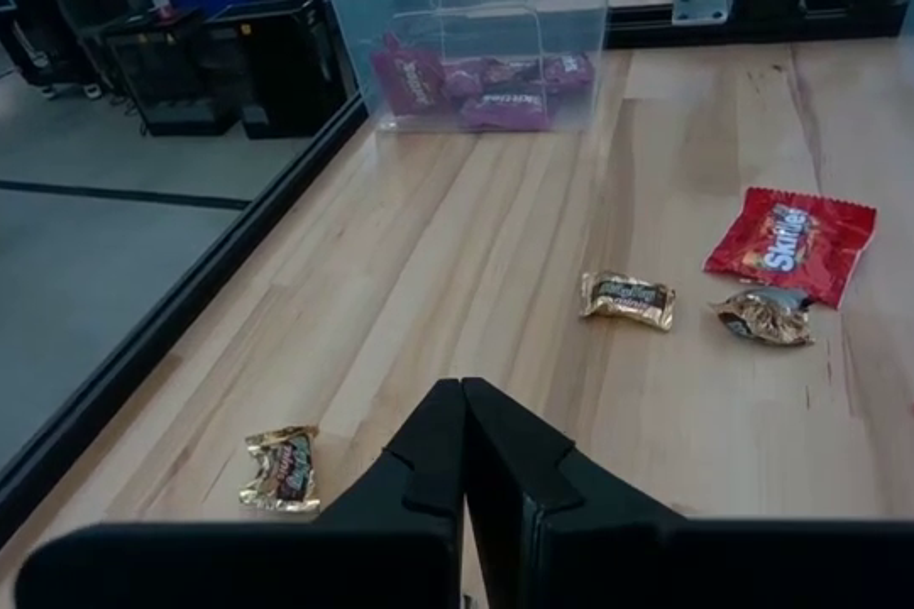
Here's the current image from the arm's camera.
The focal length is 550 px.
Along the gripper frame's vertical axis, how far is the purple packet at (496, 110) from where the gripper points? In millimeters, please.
55 mm up
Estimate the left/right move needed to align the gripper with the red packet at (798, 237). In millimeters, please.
222 mm to the right
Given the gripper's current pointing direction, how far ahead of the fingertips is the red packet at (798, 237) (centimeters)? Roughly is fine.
22 cm
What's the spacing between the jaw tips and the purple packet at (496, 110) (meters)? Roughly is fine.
0.43 m
